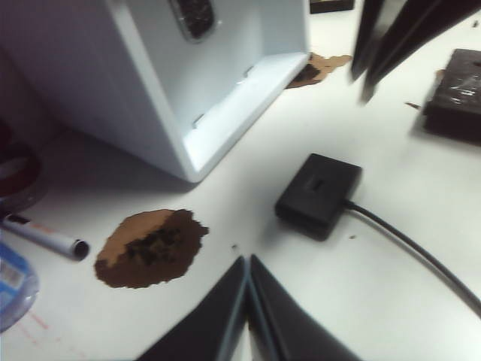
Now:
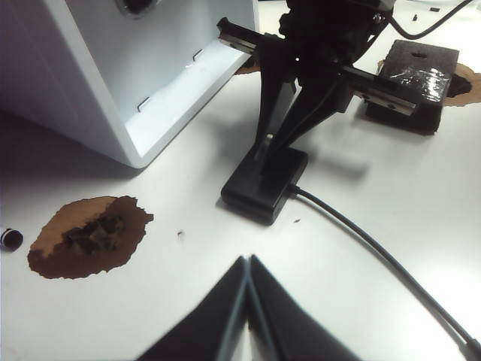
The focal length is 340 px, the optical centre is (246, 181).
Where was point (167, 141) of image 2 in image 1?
[220, 156]
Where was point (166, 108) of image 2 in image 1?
[220, 124]
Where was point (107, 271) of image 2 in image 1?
[166, 281]
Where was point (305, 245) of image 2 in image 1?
[362, 263]
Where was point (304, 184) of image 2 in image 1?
[359, 200]
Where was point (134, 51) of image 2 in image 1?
[191, 72]
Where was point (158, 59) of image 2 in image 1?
[213, 77]
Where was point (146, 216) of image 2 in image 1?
[201, 229]
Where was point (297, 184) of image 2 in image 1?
[351, 199]
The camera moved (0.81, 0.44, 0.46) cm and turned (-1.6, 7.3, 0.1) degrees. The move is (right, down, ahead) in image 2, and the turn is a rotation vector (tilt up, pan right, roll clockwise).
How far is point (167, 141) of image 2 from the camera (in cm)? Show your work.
In image 1: (220, 156)
Lens distortion: small
Without the rotation = (220, 156) rotated by (1.6, -7.3, -0.1) degrees = (176, 146)
Parallax in x = 176 - 167 = 9 px, too small to triangulate
Depth ≈ 35.1 cm
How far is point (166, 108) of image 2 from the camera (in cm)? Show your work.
In image 1: (220, 124)
Lens distortion: small
Without the rotation = (220, 124) rotated by (1.6, -7.3, -0.1) degrees = (175, 113)
Parallax in x = 175 - 166 = 9 px, too small to triangulate
Depth ≈ 36.5 cm
